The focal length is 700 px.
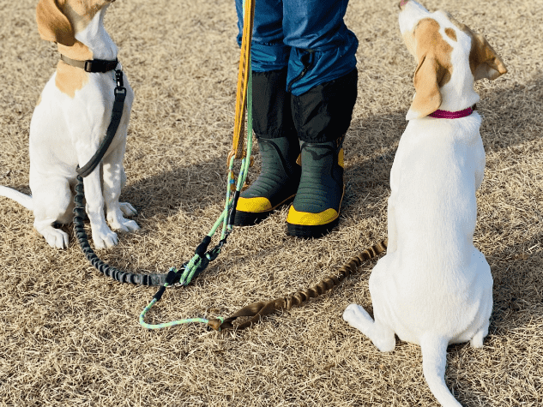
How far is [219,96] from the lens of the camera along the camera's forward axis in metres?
4.12

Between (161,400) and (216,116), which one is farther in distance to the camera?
(216,116)

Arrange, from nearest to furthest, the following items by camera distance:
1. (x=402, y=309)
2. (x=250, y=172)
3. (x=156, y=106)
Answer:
(x=402, y=309), (x=250, y=172), (x=156, y=106)

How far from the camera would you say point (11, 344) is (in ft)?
8.36

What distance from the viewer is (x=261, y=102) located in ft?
10.0

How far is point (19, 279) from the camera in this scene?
2843mm

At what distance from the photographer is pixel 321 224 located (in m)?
2.93

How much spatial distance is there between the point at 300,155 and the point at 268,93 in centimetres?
34

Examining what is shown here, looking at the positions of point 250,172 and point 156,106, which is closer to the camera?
point 250,172

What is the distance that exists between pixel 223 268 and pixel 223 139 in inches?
42.6

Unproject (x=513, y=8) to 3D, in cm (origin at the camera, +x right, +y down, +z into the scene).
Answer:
(165, -133, 478)

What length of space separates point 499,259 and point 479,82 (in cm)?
163

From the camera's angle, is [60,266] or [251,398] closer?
[251,398]

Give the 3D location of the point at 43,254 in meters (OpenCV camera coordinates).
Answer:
(-0.95, 0.22, 2.96)

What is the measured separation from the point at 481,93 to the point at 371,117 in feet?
2.21

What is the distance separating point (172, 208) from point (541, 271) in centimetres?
160

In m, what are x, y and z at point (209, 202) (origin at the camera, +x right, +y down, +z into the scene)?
(-0.28, 0.00, 3.25)

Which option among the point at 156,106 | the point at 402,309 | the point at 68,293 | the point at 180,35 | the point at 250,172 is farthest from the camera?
the point at 180,35

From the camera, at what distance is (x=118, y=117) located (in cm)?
272

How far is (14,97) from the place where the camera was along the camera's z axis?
169 inches

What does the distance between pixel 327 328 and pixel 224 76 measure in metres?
2.26

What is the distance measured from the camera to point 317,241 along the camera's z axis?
9.64 feet

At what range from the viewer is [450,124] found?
7.09 ft
